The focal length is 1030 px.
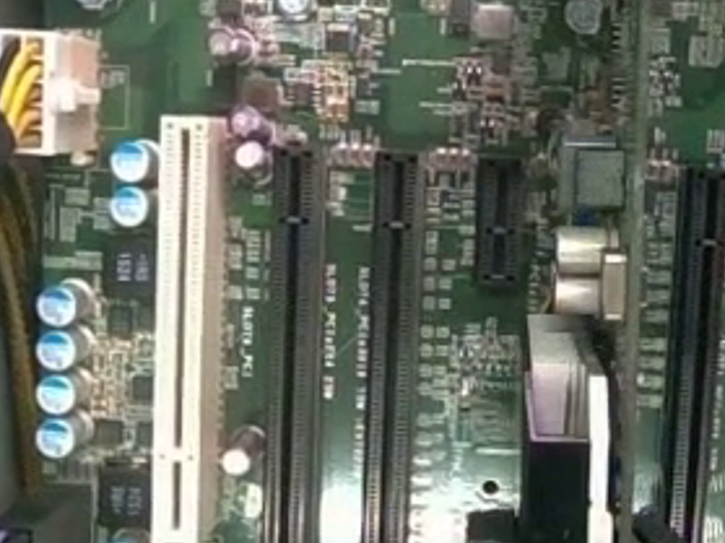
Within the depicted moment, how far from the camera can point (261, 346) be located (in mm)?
221

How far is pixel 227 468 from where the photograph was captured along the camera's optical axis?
219mm

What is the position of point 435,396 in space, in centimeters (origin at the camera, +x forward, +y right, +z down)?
(21.7, 1.6, 2.6)

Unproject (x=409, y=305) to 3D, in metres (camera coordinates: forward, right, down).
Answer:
(0.214, 0.010, 0.007)

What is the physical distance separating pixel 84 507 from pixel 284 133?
0.291 feet

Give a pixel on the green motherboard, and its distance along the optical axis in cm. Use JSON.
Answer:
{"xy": [474, 55], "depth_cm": 20.7}

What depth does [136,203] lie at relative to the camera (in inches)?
8.45

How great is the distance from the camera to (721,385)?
0.677 feet

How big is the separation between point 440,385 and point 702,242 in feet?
0.203

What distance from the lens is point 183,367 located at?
21.3 cm

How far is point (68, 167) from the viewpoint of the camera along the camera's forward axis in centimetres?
22.2

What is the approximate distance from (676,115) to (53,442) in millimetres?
144

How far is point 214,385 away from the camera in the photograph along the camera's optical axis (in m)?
0.218

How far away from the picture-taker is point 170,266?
0.209m

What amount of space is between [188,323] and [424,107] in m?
0.064

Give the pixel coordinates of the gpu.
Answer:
(567,458)
